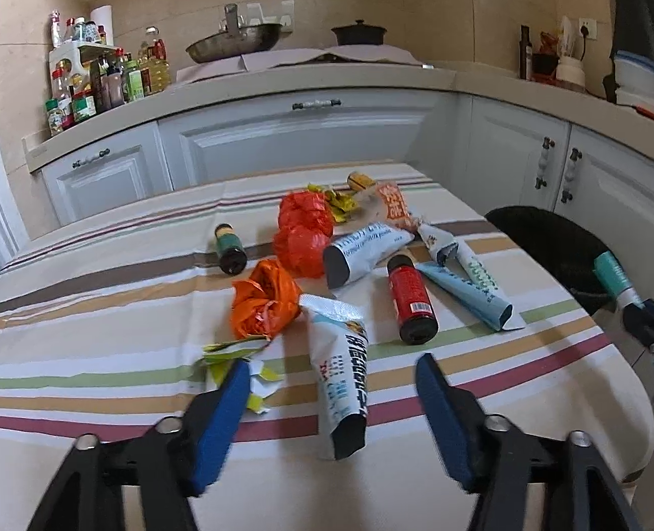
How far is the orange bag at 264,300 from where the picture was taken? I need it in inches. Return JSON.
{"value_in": 7.0}

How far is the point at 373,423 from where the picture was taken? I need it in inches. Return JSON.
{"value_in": 5.3}

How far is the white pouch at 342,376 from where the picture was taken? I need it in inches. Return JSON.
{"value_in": 4.9}

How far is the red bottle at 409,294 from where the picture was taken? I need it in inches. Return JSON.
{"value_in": 7.1}

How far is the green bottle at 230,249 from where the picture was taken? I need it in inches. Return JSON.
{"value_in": 9.4}

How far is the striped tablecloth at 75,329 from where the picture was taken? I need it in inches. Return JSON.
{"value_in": 7.7}

